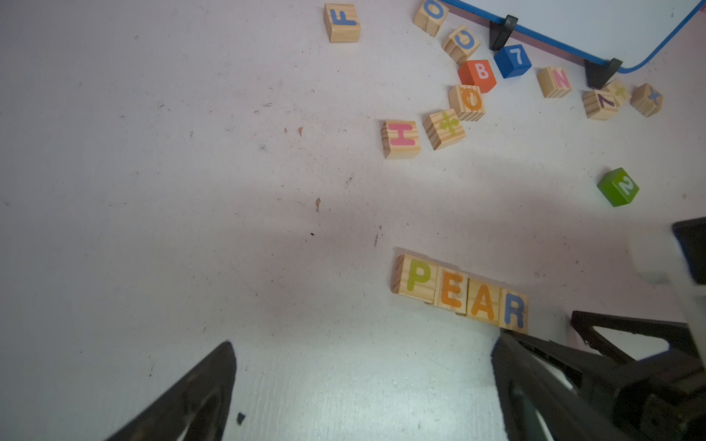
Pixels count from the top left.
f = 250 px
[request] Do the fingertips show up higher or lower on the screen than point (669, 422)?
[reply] Higher.
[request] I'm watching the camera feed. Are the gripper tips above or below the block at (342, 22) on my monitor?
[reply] Below.
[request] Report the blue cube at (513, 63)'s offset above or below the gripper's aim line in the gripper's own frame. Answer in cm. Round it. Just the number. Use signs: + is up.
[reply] 11
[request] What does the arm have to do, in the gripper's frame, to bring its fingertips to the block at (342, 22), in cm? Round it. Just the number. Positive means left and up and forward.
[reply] (1, 14, 22)
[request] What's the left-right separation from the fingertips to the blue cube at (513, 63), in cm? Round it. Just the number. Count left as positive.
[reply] -18
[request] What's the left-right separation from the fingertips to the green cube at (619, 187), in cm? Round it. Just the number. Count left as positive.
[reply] -29
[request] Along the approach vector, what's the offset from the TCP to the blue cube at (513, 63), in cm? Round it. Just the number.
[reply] 26
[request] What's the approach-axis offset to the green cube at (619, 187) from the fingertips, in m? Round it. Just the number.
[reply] 0.19
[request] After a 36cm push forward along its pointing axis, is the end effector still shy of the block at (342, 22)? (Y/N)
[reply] N.
